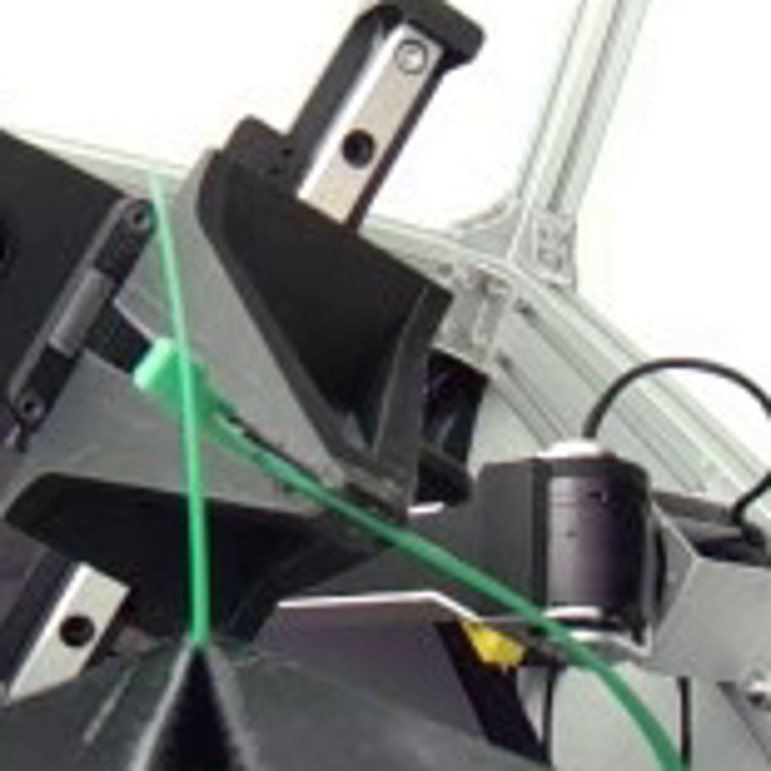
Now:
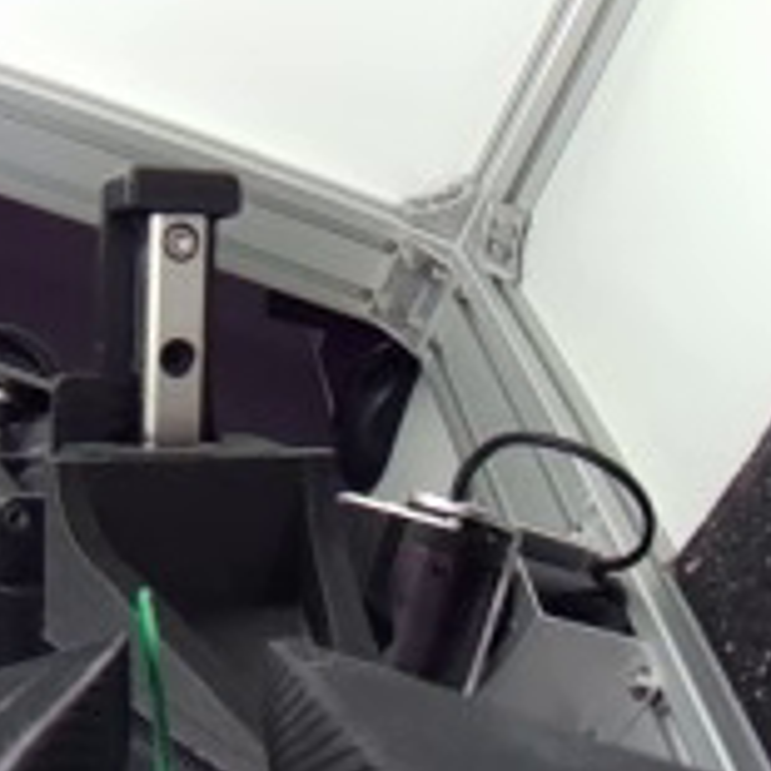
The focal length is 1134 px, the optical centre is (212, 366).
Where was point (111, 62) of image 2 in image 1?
[148, 118]
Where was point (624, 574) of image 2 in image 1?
[757, 510]
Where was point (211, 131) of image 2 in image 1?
hidden
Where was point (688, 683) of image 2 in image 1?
out of view
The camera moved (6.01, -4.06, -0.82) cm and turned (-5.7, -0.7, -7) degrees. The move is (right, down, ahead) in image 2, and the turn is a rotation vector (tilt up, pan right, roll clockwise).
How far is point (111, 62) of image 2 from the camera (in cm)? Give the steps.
Match in image 1: (148, 118)
Lens distortion: too large to triangulate
Estimated depth ~ 75.8 cm
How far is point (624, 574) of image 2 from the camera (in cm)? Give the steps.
Match in image 1: (757, 510)
Lens distortion: too large to triangulate
Estimated depth ~ 47.3 cm
